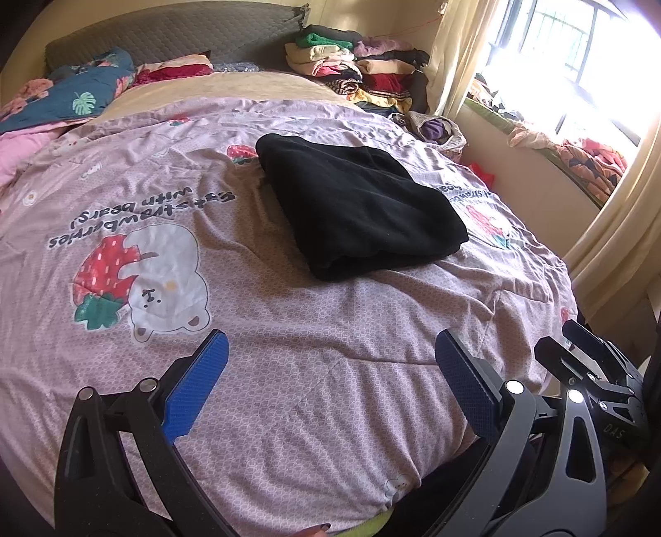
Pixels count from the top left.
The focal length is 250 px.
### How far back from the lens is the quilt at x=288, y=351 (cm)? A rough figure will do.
18

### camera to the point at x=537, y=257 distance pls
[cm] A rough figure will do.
40

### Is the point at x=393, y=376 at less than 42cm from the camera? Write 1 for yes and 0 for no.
1

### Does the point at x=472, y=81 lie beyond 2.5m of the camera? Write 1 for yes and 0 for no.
0

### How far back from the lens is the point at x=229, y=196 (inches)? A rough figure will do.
11

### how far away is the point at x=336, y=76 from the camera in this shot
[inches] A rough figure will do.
52

